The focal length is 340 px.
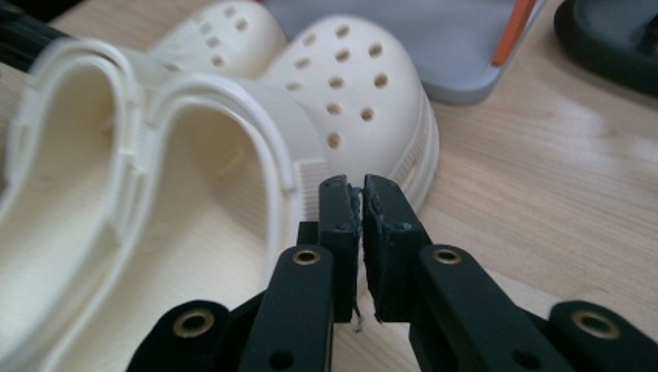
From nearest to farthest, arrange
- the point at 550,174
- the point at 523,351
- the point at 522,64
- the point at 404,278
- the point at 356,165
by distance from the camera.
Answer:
the point at 523,351 < the point at 404,278 < the point at 356,165 < the point at 550,174 < the point at 522,64

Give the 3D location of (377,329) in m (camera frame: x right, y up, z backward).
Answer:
(0.024, -0.069, -0.161)

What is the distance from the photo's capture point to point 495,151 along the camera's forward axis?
0.661 ft

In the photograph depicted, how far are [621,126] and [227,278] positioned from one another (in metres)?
0.239

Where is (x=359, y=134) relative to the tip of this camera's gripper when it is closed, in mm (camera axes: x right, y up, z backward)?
(4, 27, -24)

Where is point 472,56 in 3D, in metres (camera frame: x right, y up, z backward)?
(0.100, 0.089, -0.232)

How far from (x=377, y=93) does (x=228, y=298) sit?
0.412 ft

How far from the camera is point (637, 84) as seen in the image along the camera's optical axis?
20.0 cm

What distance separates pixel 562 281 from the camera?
0.157 m

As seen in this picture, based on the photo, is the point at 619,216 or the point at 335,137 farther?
the point at 619,216

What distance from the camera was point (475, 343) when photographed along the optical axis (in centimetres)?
4.8

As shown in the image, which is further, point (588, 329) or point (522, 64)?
point (522, 64)

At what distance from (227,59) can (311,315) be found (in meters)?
0.186

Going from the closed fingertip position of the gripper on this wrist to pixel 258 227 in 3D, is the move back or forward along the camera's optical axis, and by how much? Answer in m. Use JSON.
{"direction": "forward", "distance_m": 0.076}

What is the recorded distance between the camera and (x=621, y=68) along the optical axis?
0.663ft

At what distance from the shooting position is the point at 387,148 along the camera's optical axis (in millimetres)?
142

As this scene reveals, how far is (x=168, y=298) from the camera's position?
0.562ft

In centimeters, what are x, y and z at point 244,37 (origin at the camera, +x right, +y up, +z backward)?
(-5.2, 9.1, -20.8)

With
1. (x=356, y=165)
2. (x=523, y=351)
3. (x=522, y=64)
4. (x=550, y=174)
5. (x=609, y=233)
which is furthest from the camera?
(x=522, y=64)

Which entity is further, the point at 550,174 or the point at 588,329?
the point at 550,174

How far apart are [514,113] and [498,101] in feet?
0.045

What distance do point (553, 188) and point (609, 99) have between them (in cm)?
7.8

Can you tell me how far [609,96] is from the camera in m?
0.207

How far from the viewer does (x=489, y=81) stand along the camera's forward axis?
0.215 m

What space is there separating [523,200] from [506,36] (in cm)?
10.8

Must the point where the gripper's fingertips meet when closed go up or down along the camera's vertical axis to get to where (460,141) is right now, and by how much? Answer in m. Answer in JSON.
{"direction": "up", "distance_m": 0.034}

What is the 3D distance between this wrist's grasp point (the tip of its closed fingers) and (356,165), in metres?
0.024
